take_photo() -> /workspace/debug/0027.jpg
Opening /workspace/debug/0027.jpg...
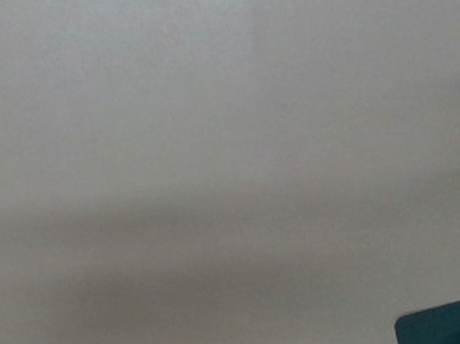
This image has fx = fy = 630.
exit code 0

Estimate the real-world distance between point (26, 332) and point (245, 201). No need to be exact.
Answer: 240 millimeters
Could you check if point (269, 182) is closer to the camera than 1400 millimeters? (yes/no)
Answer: Yes
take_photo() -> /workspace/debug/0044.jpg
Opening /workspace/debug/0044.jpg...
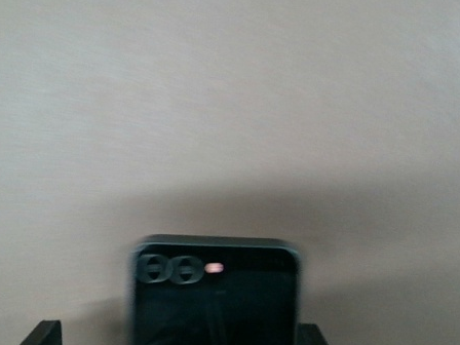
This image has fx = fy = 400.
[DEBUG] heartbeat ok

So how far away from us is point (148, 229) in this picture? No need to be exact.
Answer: 176 millimeters
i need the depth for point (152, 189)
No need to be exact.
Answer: 176 millimeters
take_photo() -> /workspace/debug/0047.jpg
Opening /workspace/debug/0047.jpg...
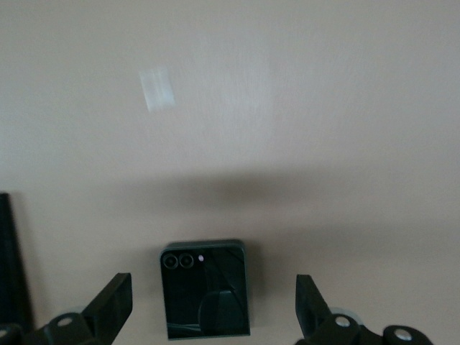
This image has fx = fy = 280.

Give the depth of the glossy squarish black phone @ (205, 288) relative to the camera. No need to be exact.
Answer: 223 millimeters
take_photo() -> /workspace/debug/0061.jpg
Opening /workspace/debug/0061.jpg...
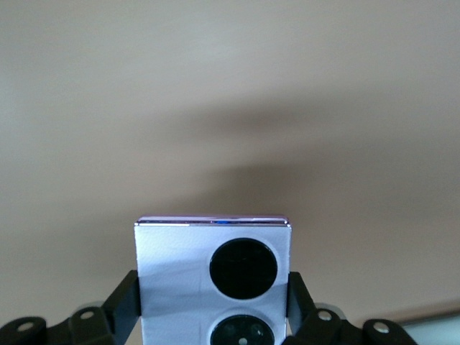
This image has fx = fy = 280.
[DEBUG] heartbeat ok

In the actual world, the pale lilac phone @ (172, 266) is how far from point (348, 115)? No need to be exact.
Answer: 213 millimeters
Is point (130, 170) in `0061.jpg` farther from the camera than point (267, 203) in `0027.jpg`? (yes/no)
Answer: No
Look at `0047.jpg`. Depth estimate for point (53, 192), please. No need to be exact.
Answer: 239 millimeters
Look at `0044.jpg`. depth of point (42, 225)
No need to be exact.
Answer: 173 millimeters
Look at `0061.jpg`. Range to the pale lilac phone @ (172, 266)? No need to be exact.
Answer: 130 millimeters
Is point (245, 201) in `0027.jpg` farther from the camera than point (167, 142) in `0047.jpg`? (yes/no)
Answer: Yes
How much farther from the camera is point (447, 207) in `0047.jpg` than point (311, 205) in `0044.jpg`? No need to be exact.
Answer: 55 millimeters
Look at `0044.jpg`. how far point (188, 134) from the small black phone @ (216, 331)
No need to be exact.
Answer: 84 millimeters
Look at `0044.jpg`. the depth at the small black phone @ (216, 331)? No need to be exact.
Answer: 160 millimeters
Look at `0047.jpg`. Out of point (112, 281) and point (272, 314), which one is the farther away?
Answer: Point (272, 314)
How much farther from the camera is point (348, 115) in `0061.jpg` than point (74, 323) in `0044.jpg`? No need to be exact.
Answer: 85 millimeters
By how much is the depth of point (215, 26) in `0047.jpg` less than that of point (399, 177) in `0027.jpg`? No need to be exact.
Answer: 375 millimeters
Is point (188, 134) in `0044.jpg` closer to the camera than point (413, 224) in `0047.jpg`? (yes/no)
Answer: Yes
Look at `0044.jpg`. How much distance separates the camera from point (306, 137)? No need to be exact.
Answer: 180 millimeters
